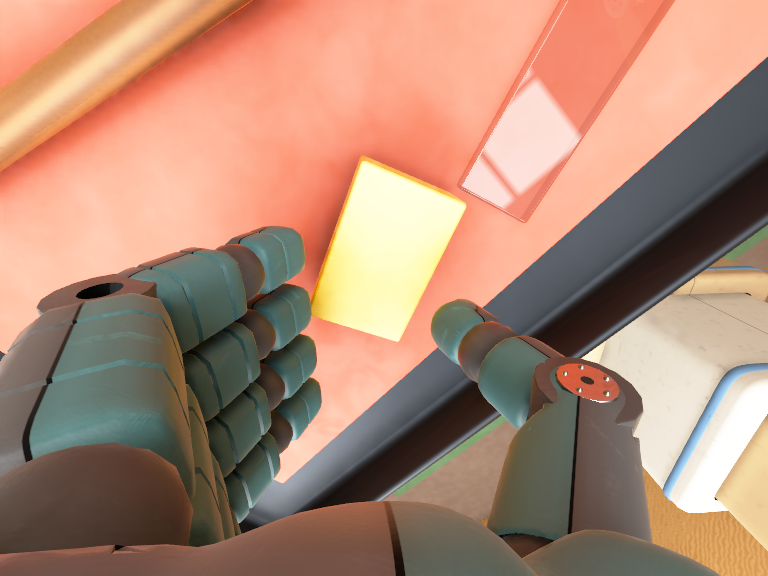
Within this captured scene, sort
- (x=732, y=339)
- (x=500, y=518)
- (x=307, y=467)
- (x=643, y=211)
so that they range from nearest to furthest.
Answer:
1. (x=500, y=518)
2. (x=643, y=211)
3. (x=307, y=467)
4. (x=732, y=339)

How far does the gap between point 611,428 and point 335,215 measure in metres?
0.165

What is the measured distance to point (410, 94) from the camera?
0.176m

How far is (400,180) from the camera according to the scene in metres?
0.162

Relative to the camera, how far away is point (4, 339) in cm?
22.0

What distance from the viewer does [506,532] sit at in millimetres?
74

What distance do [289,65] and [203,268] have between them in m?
0.124

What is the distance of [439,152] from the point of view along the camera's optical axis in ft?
0.623

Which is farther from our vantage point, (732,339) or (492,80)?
(732,339)

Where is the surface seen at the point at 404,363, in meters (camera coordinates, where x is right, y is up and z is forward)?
(0.016, -0.057, 0.252)

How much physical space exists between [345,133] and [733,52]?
0.699 ft

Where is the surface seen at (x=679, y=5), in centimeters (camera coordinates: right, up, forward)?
(14.9, 14.3, 16.8)

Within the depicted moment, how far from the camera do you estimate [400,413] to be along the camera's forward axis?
28.5cm

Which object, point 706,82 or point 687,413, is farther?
point 687,413

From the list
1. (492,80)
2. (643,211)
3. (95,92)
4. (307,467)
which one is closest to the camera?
(95,92)

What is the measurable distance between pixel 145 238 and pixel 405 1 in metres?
0.190

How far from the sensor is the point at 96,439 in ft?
0.152

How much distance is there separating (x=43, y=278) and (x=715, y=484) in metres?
0.779

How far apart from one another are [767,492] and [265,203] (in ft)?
2.189

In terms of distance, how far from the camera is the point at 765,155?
21.0 centimetres

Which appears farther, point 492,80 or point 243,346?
point 492,80

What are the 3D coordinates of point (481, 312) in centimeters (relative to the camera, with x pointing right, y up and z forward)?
(4.6, -1.2, 15.8)

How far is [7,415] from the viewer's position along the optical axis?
0.153 ft
